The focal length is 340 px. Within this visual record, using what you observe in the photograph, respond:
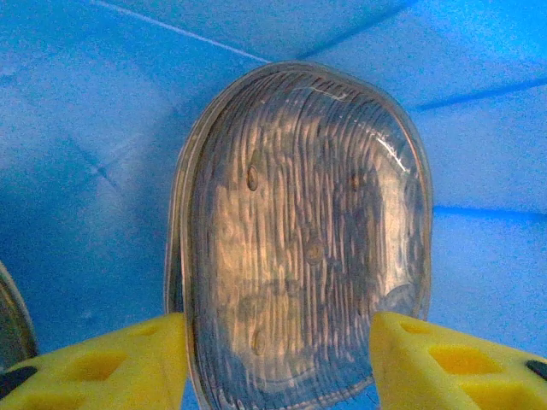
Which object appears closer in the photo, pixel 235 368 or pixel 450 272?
pixel 235 368

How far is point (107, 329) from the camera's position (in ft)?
0.379

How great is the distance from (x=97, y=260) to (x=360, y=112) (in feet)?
0.387

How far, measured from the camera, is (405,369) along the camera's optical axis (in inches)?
2.72

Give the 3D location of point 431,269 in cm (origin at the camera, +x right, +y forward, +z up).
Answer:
(8.7, 18.4, -3.6)

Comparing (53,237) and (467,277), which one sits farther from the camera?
(467,277)

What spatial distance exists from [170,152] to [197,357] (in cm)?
7.2

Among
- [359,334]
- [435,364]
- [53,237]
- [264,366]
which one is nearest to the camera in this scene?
[435,364]

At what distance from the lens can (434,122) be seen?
0.580ft

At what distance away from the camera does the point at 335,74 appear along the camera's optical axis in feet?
0.438

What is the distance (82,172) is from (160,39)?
0.053 metres

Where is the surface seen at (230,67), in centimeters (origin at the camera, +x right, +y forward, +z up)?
(-1.7, 13.4, 5.5)

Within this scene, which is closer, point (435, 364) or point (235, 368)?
point (435, 364)

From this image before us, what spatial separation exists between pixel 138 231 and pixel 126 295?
23 mm

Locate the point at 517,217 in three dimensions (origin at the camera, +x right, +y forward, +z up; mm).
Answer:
(115, 157, -6)

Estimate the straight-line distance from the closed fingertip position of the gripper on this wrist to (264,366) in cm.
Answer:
4.8

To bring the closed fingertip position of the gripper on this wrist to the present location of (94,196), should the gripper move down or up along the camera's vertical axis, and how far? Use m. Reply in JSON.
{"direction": "up", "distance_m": 0.037}

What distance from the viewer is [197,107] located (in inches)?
5.05

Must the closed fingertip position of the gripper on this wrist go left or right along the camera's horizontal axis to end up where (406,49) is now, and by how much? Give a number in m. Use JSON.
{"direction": "right", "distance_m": 0.048}

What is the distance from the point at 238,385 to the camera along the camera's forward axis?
0.404ft

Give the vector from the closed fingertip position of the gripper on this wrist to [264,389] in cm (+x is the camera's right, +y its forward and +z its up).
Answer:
(-0.5, 3.7, -3.8)

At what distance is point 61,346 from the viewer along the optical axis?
108 millimetres

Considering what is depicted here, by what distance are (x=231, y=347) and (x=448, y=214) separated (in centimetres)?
13.2

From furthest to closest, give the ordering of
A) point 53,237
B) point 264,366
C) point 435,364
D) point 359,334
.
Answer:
1. point 359,334
2. point 264,366
3. point 53,237
4. point 435,364

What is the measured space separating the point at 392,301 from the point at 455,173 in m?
0.075

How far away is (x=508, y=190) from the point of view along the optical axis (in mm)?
160

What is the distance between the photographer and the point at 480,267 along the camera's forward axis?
6.61 inches
